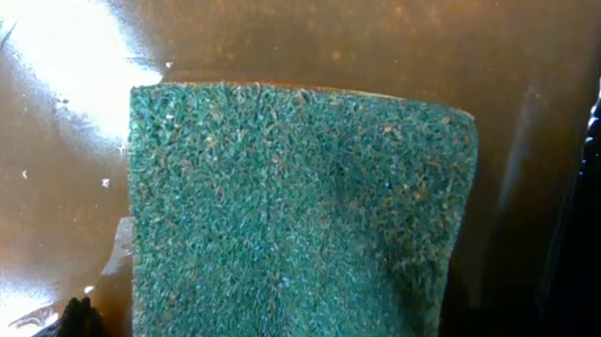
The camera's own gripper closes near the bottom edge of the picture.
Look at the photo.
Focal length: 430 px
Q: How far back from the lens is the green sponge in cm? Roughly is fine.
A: From the lens, the green sponge is about 8 centimetres away.
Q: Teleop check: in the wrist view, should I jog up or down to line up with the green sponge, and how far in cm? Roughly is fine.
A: According to the wrist camera, the green sponge sits relative to the claw's center line at 3 centimetres up.
